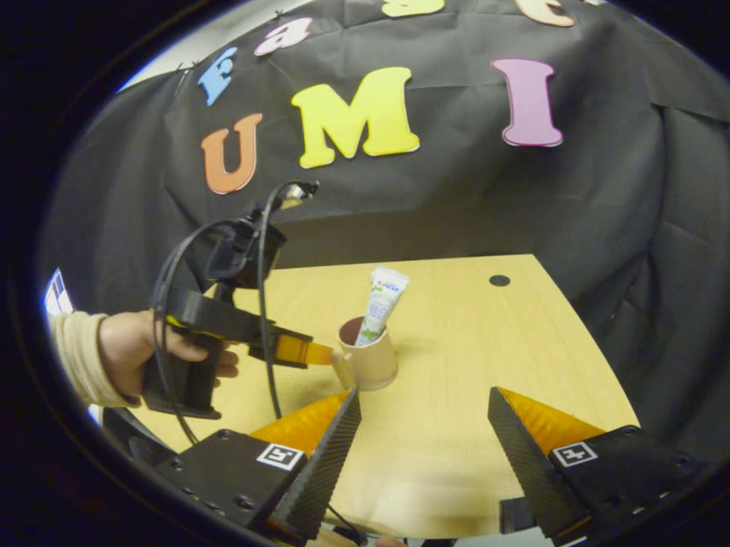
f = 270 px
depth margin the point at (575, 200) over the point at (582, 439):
44.6 cm
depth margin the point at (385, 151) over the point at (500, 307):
16.5 cm
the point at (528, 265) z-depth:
59.1 cm
